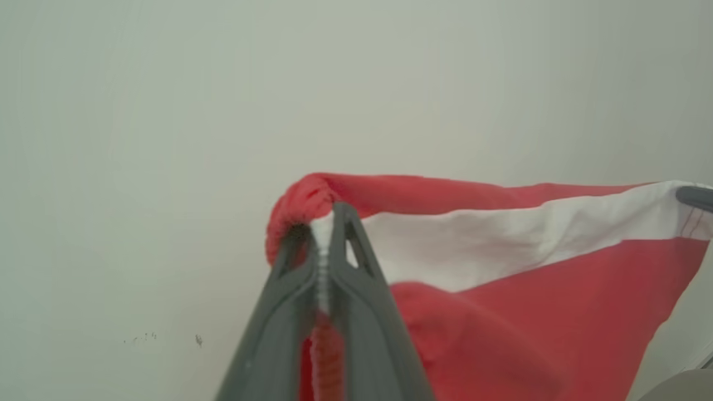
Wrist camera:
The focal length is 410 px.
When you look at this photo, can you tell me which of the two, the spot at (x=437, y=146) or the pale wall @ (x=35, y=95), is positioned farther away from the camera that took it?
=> the spot at (x=437, y=146)
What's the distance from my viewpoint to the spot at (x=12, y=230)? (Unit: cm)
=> ~22.5cm
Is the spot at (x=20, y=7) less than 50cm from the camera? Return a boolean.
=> true
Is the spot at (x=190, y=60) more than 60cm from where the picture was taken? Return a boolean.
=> false
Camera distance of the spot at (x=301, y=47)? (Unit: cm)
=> ~32.1cm
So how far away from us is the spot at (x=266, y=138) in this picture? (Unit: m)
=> ~0.301m
